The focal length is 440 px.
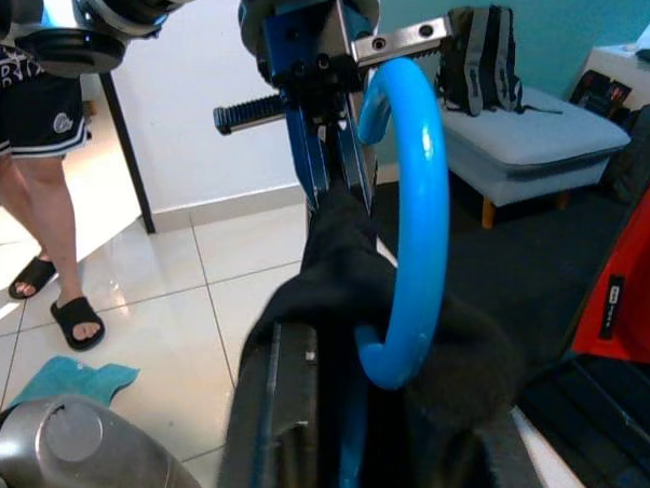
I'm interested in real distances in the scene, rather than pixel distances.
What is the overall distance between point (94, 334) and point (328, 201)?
114.4 centimetres

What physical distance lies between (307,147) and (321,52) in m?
0.038

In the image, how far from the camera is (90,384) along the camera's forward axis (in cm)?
102.3

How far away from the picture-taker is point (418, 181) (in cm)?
6.1

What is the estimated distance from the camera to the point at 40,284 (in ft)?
4.128

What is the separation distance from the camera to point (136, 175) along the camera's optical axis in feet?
4.556

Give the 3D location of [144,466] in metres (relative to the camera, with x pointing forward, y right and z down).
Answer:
(0.356, -0.147, 0.182)

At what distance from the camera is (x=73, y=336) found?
108.9cm

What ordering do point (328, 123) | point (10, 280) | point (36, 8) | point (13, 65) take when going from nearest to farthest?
point (328, 123) < point (36, 8) < point (13, 65) < point (10, 280)

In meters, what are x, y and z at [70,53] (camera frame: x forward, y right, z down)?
(0.287, -0.172, -0.129)

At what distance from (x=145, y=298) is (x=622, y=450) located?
1.217 metres

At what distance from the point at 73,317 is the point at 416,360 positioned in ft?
4.118

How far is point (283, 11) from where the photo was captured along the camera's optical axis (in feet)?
0.600

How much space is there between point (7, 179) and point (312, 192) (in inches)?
48.02

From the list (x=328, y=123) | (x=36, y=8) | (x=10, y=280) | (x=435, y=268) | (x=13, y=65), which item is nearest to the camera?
(x=435, y=268)

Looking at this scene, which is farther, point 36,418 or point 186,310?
point 186,310

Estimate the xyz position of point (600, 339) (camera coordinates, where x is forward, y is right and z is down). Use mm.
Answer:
(712, 445, 154)

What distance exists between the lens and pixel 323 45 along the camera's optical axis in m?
0.174

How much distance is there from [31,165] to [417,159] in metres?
1.207

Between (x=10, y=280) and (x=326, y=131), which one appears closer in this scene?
(x=326, y=131)

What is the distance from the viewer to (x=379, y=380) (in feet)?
0.213

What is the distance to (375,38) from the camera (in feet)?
0.578

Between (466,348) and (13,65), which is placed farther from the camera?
(13,65)
